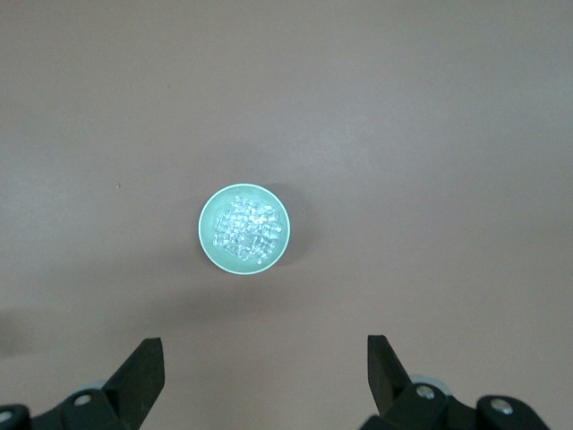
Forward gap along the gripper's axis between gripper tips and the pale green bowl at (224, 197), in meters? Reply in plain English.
The fingertips would draw level with the pale green bowl at (224, 197) after a forward move of 0.368 meters.

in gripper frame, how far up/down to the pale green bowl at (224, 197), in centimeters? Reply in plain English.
The gripper's vertical error to the pale green bowl at (224, 197), expressed in its own frame, is 4.6 centimeters up.

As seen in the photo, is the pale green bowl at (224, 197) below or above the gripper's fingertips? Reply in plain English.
In the photo, the pale green bowl at (224, 197) is above the gripper's fingertips.

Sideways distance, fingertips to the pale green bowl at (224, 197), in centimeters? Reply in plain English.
Laterally, the pale green bowl at (224, 197) lies away from the gripper tips by 8.3 centimeters left.

